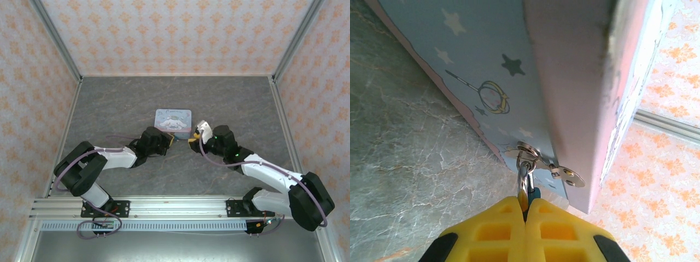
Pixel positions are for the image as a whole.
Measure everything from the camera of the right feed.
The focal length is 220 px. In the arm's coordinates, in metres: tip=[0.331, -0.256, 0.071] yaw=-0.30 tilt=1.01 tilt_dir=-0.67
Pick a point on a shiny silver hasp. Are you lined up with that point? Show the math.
Shiny silver hasp: pixel (566, 174)
Spot straight below the gripper: (435, 154)
Error right in the image ≈ 0.022 m
Error up in the image ≈ 0.008 m, after correcting for the viewing angle (in raw pixels, the point is below the landing spot)
Image right, in the arm's axes = (cos(yaw), sin(yaw)) = (cos(-0.30), sin(-0.30)) = (0.955, -0.296)
Image up, in the arm's axes = (-sin(yaw), cos(yaw)) = (0.296, 0.955)
Move = error right * image right + error up * image up = 0.022 * (0.955, -0.296) + 0.008 * (0.296, 0.955) = (0.023, 0.001) m
Goal = tip + move = (0.331, -0.256) + (0.023, 0.001) = (0.354, -0.255) m
Distance to move = sqrt(0.023^2 + 0.001^2) = 0.023 m
Lined up (within 0.02 m)? 0.023 >= 0.02, so no
